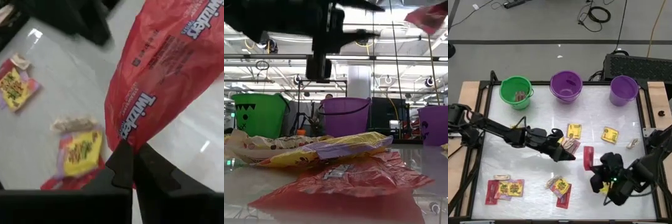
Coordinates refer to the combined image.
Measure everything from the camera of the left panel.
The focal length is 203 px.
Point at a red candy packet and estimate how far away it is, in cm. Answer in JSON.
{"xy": [177, 69], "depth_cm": 9.0}
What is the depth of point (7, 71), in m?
0.47
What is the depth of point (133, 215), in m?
0.25
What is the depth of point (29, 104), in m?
0.41
